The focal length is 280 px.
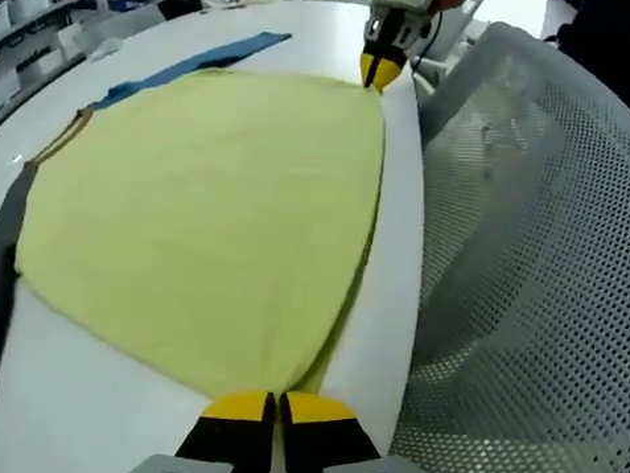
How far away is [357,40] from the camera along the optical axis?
0.52 m

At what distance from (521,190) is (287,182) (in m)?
0.16

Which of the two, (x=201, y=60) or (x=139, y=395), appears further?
(x=201, y=60)

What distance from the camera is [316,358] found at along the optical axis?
130mm

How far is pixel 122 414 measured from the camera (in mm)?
97

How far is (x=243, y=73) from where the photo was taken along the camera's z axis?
345 millimetres

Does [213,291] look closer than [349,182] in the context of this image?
Yes

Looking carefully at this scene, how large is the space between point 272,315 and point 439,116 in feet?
0.97

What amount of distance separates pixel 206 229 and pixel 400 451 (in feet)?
0.56

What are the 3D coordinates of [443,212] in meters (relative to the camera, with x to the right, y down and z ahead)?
(0.097, -0.020, 0.197)

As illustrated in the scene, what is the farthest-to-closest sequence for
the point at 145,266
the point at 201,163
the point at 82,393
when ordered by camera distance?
1. the point at 201,163
2. the point at 145,266
3. the point at 82,393

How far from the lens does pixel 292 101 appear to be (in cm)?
28.6

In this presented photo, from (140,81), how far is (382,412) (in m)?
0.54

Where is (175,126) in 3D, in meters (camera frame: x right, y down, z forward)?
(-0.142, -0.120, 0.252)

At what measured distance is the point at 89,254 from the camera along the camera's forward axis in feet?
0.50

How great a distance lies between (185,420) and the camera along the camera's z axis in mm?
102

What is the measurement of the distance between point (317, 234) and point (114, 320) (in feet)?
0.45

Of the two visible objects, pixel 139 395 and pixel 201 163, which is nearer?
pixel 139 395

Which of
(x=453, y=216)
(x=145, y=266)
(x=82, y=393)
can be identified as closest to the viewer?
(x=82, y=393)

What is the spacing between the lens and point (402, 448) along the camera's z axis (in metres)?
0.10

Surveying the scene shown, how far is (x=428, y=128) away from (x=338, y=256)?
23.6 cm

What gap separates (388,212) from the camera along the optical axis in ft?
0.63

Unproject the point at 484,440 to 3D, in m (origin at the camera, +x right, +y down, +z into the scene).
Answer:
(0.075, 0.081, 0.078)
